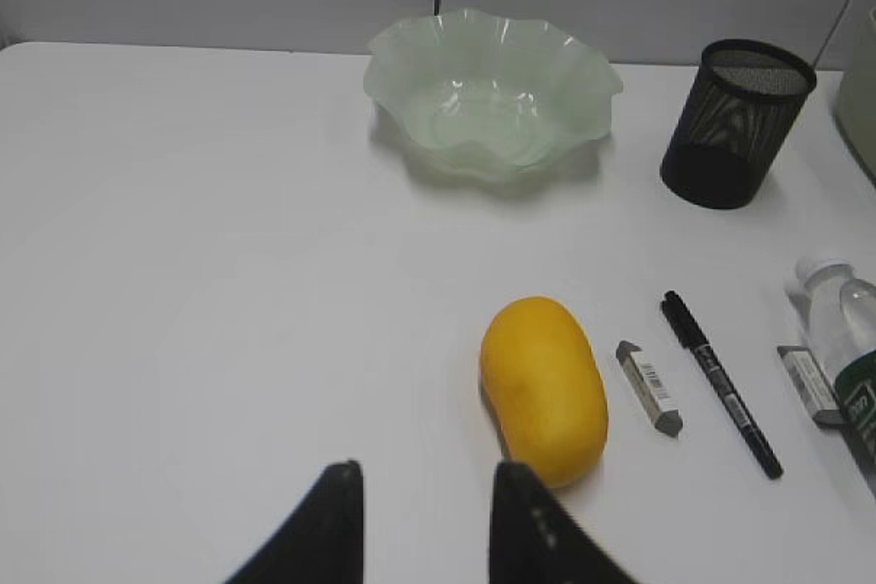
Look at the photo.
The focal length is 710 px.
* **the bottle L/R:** Right.
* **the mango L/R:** Right.
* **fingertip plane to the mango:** 25 cm.
